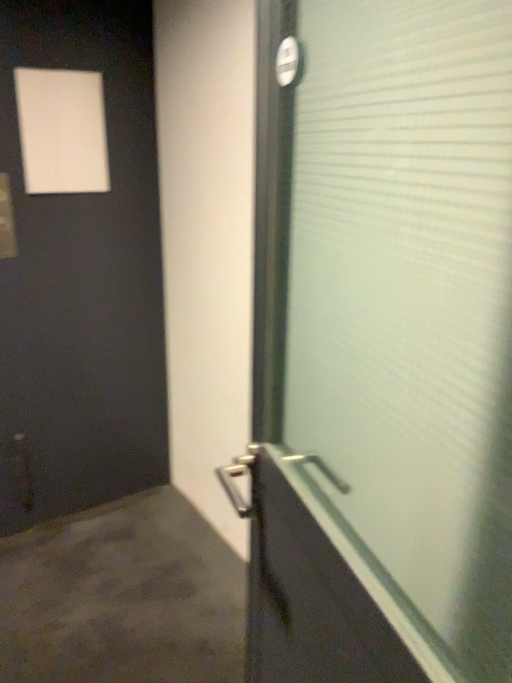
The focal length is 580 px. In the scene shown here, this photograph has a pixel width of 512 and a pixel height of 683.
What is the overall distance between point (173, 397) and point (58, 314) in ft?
2.06

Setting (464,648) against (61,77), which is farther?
(61,77)

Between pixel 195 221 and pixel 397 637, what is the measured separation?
66.5 inches

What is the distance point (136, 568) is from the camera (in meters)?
2.22

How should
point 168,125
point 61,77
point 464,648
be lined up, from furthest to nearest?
point 168,125
point 61,77
point 464,648

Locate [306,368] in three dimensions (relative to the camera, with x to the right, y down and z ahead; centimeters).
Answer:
(8, 5, 85)

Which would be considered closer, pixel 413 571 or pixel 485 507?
pixel 485 507

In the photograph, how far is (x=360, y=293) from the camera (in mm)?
706

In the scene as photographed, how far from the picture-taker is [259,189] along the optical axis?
0.93 m

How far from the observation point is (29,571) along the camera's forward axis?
2.21 metres

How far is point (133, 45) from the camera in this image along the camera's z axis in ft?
6.98

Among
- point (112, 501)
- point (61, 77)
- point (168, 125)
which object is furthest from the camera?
point (112, 501)

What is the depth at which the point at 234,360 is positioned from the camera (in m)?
2.16

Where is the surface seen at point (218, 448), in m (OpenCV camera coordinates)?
(-0.15, 0.46, 2.34)

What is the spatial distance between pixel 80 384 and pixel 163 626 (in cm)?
100

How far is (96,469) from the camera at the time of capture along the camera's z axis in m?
2.58

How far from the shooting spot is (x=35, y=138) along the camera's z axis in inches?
81.0

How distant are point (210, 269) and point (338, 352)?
4.69ft

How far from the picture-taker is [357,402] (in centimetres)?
73

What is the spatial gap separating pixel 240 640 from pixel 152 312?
133 cm

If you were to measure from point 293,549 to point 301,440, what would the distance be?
18 cm

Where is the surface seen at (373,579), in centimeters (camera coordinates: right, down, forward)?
(15, 31, 73)

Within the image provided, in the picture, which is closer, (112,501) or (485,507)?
(485,507)
